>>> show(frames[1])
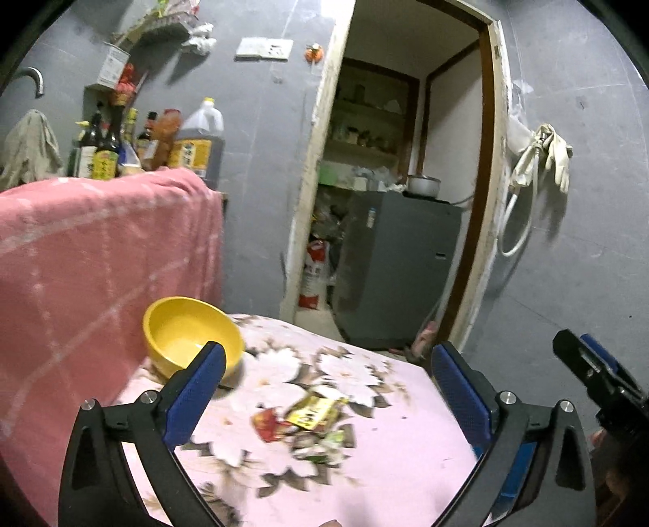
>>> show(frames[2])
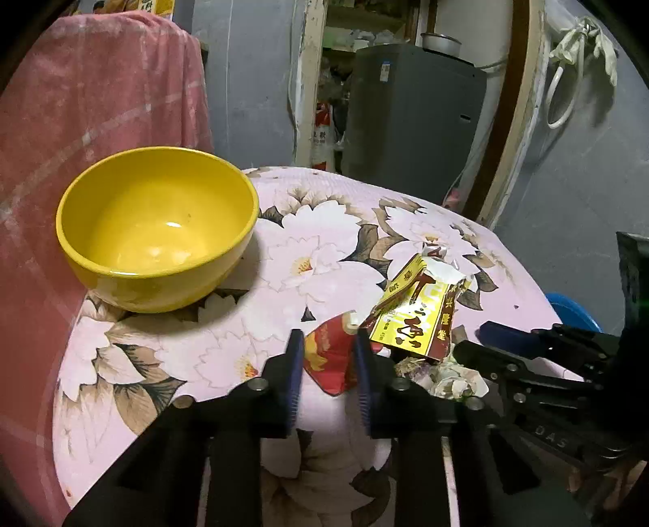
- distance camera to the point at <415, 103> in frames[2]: 0.784 m
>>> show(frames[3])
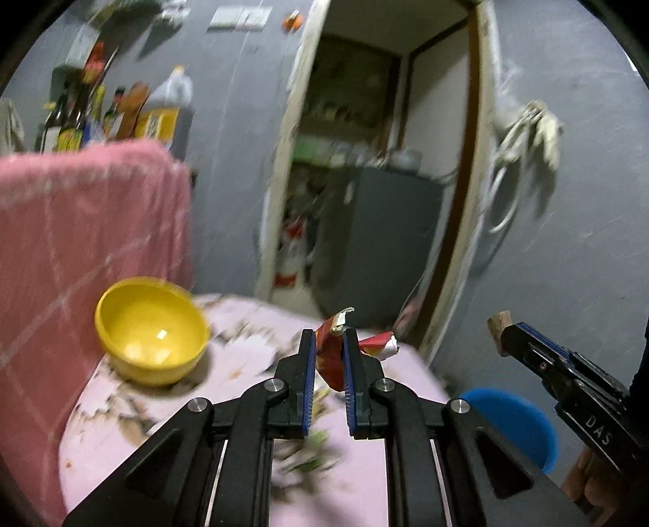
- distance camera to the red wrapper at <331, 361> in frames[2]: 0.128 m
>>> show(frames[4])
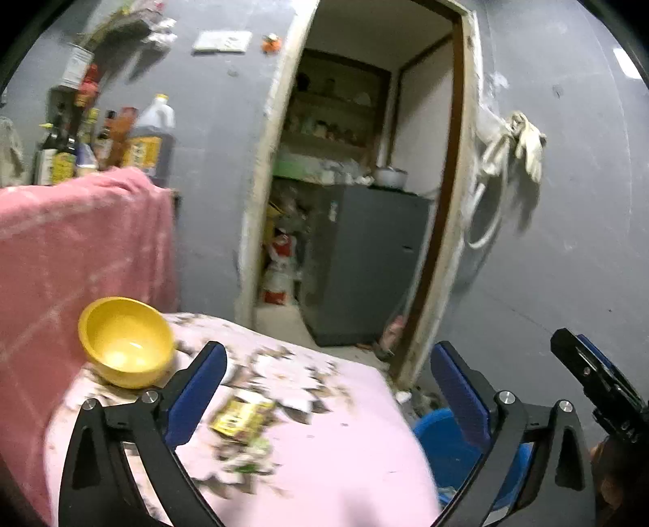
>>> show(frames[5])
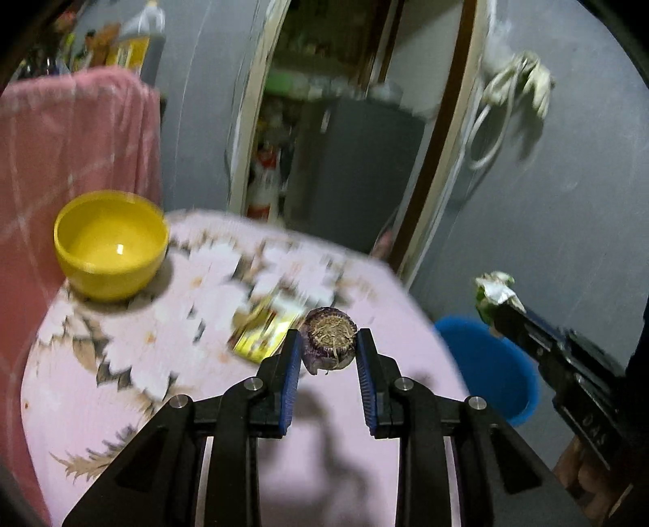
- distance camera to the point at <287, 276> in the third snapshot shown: 1.669 m
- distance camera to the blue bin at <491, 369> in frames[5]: 0.443 m
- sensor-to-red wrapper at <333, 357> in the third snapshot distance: 0.125 m
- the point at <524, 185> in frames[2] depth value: 0.672 m
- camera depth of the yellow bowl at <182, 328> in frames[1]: 0.325 m
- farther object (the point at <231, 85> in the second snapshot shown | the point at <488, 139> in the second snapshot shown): the point at <488, 139> in the second snapshot shown
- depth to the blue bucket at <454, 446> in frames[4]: 0.420 m
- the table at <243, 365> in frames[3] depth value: 0.285 m
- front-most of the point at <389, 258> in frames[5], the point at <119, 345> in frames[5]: the point at <119, 345> in frames[5]
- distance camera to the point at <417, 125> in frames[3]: 1.434 m
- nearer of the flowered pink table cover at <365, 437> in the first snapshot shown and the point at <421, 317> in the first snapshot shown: the flowered pink table cover at <365, 437> in the first snapshot shown
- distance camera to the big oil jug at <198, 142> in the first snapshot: 0.472 m
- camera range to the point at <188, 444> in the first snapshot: 0.185 m
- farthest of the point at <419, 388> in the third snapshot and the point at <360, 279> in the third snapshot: the point at <360, 279> in the third snapshot
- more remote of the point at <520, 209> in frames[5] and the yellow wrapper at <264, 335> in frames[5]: the point at <520, 209> in frames[5]
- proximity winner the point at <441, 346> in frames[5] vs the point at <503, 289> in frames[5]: the point at <503, 289> in frames[5]
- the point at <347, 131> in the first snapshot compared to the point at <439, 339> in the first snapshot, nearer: the point at <439, 339> in the first snapshot
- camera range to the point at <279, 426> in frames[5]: 0.067 m
